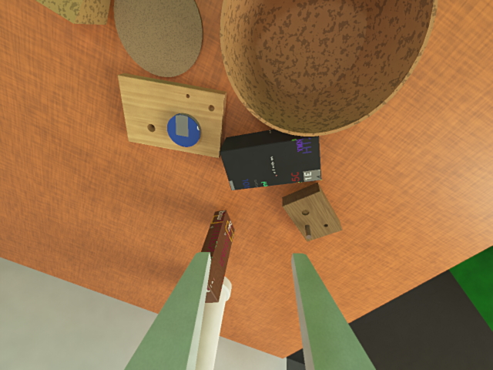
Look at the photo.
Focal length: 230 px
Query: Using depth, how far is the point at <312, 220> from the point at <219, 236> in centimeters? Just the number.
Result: 12.9
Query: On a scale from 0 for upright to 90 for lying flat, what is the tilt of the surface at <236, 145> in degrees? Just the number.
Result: 1
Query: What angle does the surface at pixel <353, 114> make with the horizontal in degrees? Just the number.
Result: 86
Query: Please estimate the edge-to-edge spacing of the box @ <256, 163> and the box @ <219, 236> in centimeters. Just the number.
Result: 6.9
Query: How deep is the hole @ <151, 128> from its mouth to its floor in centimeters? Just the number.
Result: 1.2
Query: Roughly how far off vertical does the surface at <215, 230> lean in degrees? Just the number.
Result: 0
